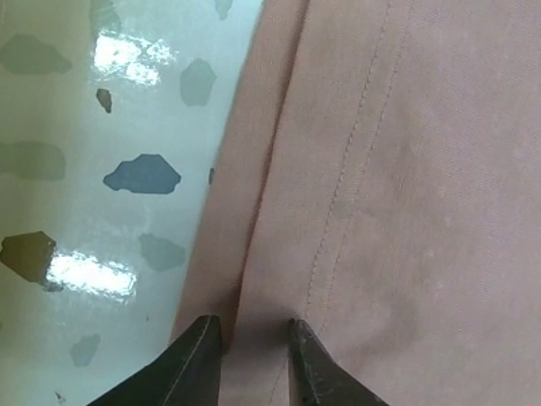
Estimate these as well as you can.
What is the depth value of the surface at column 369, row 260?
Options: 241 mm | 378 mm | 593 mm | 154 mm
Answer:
154 mm
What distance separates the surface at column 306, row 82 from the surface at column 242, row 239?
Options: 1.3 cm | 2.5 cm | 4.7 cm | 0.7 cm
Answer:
4.7 cm
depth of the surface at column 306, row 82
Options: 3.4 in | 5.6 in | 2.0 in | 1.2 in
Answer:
5.6 in
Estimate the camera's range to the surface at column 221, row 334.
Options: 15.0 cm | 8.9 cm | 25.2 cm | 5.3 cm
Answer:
15.0 cm
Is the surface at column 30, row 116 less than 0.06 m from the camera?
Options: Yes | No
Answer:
No
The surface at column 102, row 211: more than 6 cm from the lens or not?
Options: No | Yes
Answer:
Yes
